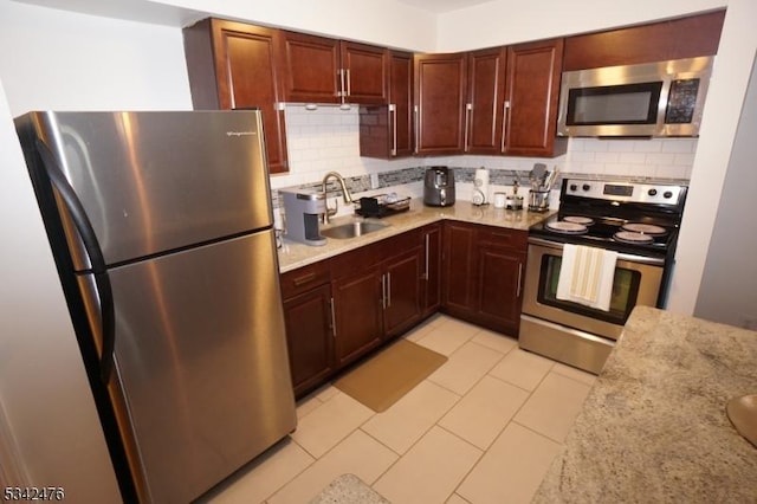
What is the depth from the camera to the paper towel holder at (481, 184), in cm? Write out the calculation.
Edges: (482, 167), (479, 205)
Physical size parallel to the image plane ≈ 32.4 cm
Size in the image = √((482 − 479)² + (205 − 167)²) = 38 px
Focal length ≈ 390 px
Depth = focal length × physical size / size in the image = 390 × 32.4 / 38 = 332.5 cm
